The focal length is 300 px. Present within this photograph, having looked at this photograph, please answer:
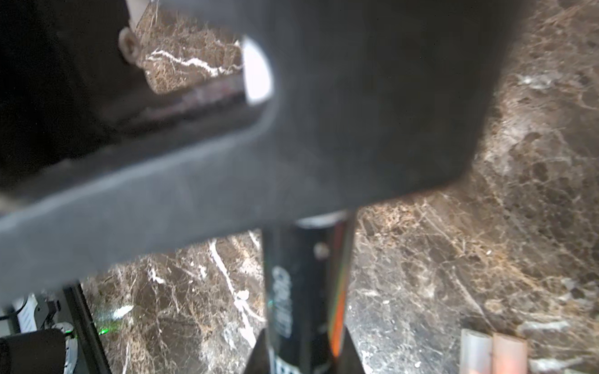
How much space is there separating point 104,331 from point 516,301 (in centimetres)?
40.3

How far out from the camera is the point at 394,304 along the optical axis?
20.4cm

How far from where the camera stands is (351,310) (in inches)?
8.58

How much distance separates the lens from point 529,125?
0.594 feet

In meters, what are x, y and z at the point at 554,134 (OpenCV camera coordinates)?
(0.150, -0.029, 0.174)

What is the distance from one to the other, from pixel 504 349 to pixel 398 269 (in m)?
0.067

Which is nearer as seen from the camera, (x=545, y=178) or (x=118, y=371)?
(x=545, y=178)

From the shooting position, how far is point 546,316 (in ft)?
0.541

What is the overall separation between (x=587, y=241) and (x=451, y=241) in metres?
0.066

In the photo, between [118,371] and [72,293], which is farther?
[72,293]

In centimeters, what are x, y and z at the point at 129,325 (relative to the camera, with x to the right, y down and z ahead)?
(-18.3, 13.9, 33.8)

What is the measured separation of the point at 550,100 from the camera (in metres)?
0.177

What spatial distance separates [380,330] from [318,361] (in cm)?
16.9

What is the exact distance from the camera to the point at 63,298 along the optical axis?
0.394 meters

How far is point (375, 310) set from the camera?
210 millimetres

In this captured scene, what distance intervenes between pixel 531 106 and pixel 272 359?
0.679ft

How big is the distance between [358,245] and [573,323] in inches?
4.75

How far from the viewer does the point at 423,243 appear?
201mm

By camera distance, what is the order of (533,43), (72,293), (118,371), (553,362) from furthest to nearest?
(72,293), (118,371), (533,43), (553,362)

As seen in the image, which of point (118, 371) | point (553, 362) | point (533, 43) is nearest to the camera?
point (553, 362)

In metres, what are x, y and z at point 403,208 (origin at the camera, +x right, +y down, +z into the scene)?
(0.072, 0.013, 0.211)

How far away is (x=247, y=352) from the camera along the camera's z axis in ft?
0.840
